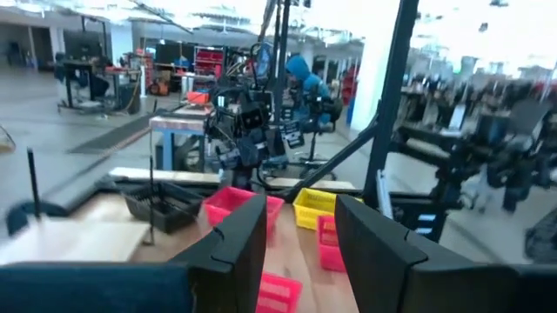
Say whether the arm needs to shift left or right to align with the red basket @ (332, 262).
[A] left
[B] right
B
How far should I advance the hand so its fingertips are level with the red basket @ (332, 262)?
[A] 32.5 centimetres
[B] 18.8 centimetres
A
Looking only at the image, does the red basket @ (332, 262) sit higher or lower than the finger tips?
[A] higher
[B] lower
B
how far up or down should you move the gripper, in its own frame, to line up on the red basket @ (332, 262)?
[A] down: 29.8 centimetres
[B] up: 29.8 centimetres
A
